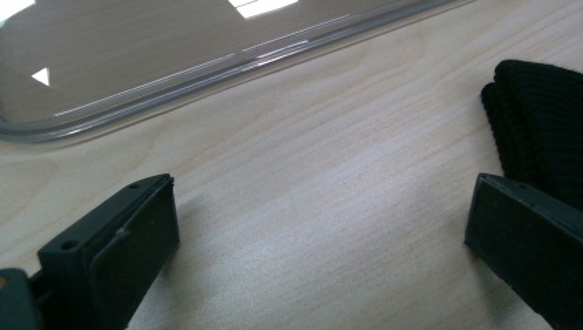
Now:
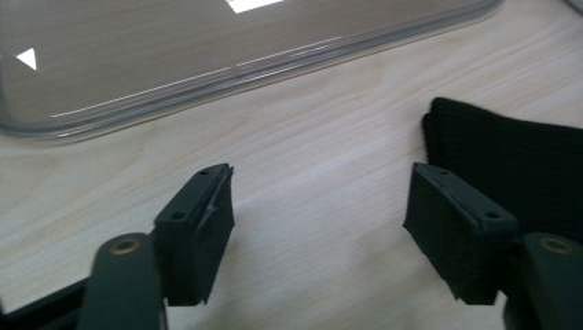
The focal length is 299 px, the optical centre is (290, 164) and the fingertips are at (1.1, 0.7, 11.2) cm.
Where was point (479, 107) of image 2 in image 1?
[562, 68]
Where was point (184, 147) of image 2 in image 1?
[201, 142]
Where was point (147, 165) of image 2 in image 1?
[159, 165]
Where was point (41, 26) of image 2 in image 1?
[43, 22]
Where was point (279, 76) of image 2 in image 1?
[302, 56]
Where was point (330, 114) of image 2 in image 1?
[370, 94]
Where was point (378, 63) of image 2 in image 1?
[420, 33]
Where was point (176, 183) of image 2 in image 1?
[191, 184]
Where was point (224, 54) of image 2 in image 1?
[230, 39]
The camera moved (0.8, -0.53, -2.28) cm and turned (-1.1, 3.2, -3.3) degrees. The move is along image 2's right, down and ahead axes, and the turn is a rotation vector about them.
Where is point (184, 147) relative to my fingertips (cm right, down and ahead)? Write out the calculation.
Match in image 1: (201, 142)
Lens distortion: small
Corrected for the turn = (201, 142) rotated by (1.1, -3.2, 3.3) degrees = (184, 130)
Parallax in y = 130 - 147 = -17 px
Pixels from centre = 130 - 164 = -34 px
Depth = (focal length * move down - pixels from centre * move ahead) / parallax = (299 * (-0.53) - (-34) * (-2.28)) / (-17) = (-158.47 - 77.52) / (-17) = -235.99 / (-17) = 13.9 cm
Right of the camera = (x - centre x) * depth / focal length = (184 - 290) * 13.9 / 299 = -4.9 cm
Down from the camera = (y - centre y) * depth / focal length = (147 - 164) * 13.9 / 299 = -0.8 cm
From the fingertips = (right, down, depth) - fingertips = (-4.9, -0.8, 13.9) - (1.1, 0.7, 11.2) = (-6.0, -1.5, 2.7) cm
Between the fingers? no
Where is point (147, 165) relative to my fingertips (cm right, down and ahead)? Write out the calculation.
Match in image 1: (159, 165)
Lens distortion: small
Corrected for the turn = (159, 165) rotated by (1.1, -3.2, 3.3) degrees = (139, 151)
Parallax in y = 151 - 165 = -14 px
Pixels from centre = 151 - 164 = -13 px
Depth = (focal length * move down - pixels from centre * move ahead) / parallax = (299 * (-0.53) - (-13) * (-2.28)) / (-14) = (-158.47 - 29.64) / (-14) = -188.11 / (-14) = 13.4 cm
Right of the camera = (x - centre x) * depth / focal length = (147 - 290) * 13.4 / 299 = -6.4 cm
Down from the camera = (y - centre y) * depth / focal length = (165 - 164) * 13.4 / 299 = 0.0 cm
From the fingertips = (right, down, depth) - fingertips = (-6.4, 0.0, 13.4) - (1.1, 0.7, 11.2) = (-7.5, -0.7, 2.2) cm
Between the fingers? no
